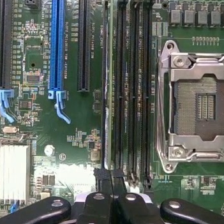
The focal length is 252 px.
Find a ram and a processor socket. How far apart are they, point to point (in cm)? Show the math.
Ram: at (110, 75), depth ~ 19.4 cm
Processor socket: at (206, 103), depth ~ 19.5 cm
Difference in the image plane ~ 7.8 cm
Depth difference = 19.5 - 19.4 = 0.1 cm
Distance = sqrt(difference in the image plane**2 + depth difference**2) = sqrt(7.8**2 + 0.1**2) = 7.8 cm
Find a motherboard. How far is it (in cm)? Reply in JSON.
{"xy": [41, 139], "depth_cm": 19.5}
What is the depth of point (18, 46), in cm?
19.7
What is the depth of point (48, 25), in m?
0.198
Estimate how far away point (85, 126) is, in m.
0.196
